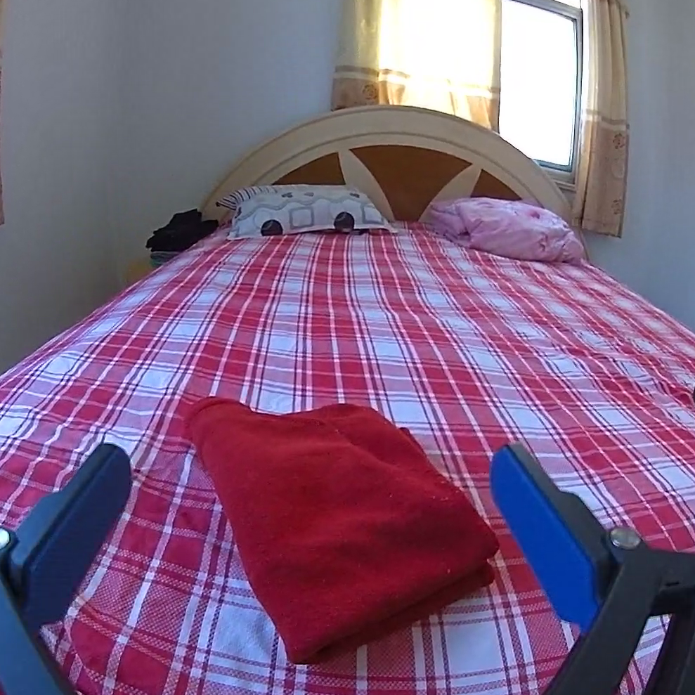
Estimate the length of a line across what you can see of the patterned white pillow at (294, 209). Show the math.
Actual size ≈ 53.4 cm
Edges: (232, 213), (373, 205)
Apparent size = √((373 − 232)² + (213 − 205)²) = 141 px
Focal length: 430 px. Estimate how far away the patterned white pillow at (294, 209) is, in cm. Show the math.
Depth = focal length × actual size ÷ apparent size = 430 × 53.4 ÷ 141 = 162.9 cm
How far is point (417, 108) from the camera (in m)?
1.74
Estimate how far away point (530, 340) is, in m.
0.77
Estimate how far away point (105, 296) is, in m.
2.02
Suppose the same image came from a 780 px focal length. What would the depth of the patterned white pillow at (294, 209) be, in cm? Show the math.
Depth = focal length × actual size ÷ apparent size = 780 × 53.4 ÷ 141 = 295.4 cm
